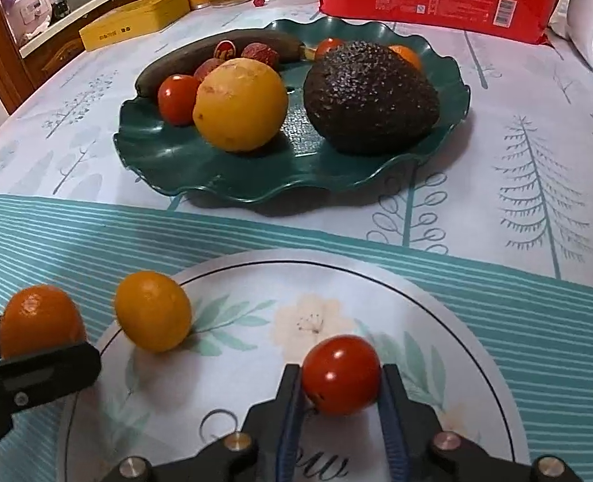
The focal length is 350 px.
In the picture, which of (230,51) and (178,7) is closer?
(230,51)

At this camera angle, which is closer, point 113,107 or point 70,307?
point 70,307

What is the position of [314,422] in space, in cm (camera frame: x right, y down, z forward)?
(0.6, 6.6, 11.6)

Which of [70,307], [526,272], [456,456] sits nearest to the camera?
[456,456]

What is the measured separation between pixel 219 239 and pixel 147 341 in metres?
0.064

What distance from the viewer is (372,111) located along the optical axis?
0.516 ft

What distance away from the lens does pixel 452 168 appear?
0.610ft

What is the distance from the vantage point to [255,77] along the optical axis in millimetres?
169

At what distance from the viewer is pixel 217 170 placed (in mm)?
194

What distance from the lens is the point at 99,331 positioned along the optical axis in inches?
5.93

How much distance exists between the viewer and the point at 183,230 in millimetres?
180

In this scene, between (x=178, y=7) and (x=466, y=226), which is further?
(x=178, y=7)

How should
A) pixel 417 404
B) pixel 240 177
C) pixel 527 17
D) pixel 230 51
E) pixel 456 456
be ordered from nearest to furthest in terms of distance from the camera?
pixel 456 456 → pixel 417 404 → pixel 240 177 → pixel 230 51 → pixel 527 17

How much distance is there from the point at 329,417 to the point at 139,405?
0.266 ft

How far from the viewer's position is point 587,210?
15.8cm

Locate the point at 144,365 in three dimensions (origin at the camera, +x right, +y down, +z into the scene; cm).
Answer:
(-6.9, 5.2, 13.8)

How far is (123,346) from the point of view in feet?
0.474

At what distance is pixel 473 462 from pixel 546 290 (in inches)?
4.38

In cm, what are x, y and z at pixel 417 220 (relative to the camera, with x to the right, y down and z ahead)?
(5.9, -1.1, 16.6)

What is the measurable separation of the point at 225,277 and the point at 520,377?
137mm

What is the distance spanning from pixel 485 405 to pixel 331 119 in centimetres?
14.6

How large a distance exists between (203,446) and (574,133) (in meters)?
0.317

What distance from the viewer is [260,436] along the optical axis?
0.079 metres
